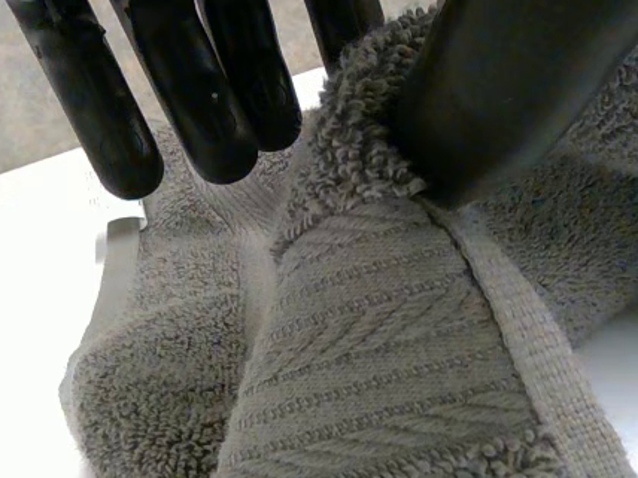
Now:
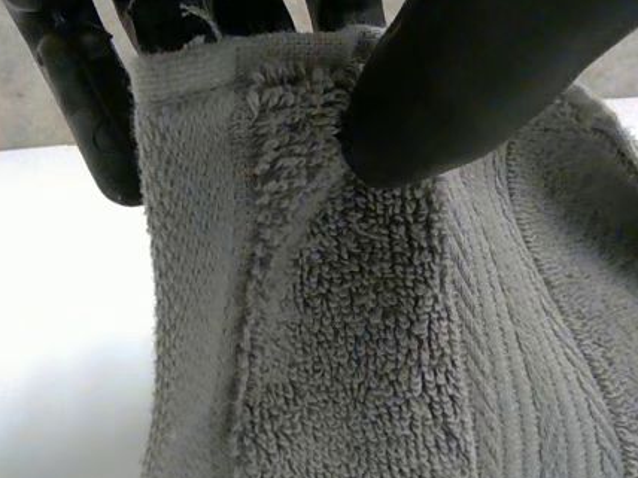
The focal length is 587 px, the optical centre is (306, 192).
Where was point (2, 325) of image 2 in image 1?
[11, 324]
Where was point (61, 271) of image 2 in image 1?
[57, 268]
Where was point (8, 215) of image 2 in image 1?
[6, 231]
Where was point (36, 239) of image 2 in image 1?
[32, 245]
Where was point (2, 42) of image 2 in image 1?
out of view
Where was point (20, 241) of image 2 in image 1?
[19, 251]
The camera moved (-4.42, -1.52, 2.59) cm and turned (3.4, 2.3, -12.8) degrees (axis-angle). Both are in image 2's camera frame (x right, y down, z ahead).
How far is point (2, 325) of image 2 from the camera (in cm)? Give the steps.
In image 1: (11, 324)
Lens distortion: small
With the camera's turn undone = (11, 324) rotated by (-3.4, -2.3, 12.8) degrees = (-50, 290)
Disparity in x = -50 − 2 = -52 px
Pixels from centre = -50 − 306 = -356 px
Depth = (focal length × move right − pixels from centre × move ahead) ÷ disparity = (587 × (-4.42) − (-356) × 2.59) ÷ (-52) = (-2594.54 − (-922.04)) ÷ (-52) = -1672.5 ÷ (-52) = 32.2 cm
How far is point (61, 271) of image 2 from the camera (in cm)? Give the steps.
In image 1: (57, 268)
Lens distortion: small
With the camera's turn undone = (57, 268) rotated by (-3.4, -2.3, 12.8) degrees = (12, 244)
Disparity in x = 12 − 61 = -49 px
Pixels from centre = 12 − 306 = -294 px
Depth = (focal length × move right − pixels from centre × move ahead) ÷ disparity = (587 × (-4.42) − (-294) × 2.59) ÷ (-49) = (-2594.54 − (-761.46)) ÷ (-49) = -1833.08 ÷ (-49) = 37.4 cm
